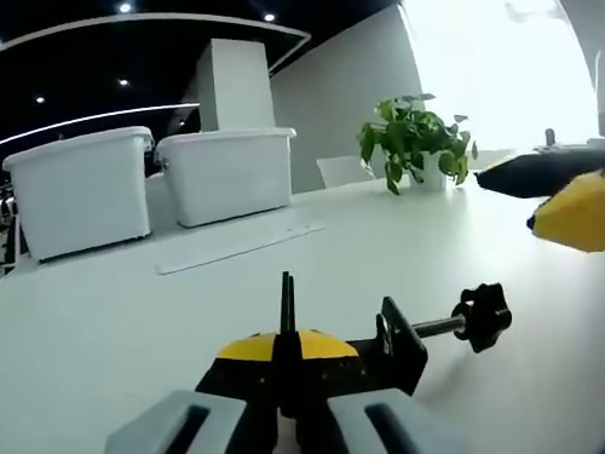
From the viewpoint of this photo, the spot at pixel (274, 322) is 18.6 centimeters away.
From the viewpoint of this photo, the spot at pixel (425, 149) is 70.8 centimeters away.
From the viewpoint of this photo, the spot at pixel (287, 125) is 384.1 centimeters away.
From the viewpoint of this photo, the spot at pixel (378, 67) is 232.9 centimeters away.
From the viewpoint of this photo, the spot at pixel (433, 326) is 9.5 centimeters away.
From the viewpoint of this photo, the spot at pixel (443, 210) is 46.1 centimeters away.
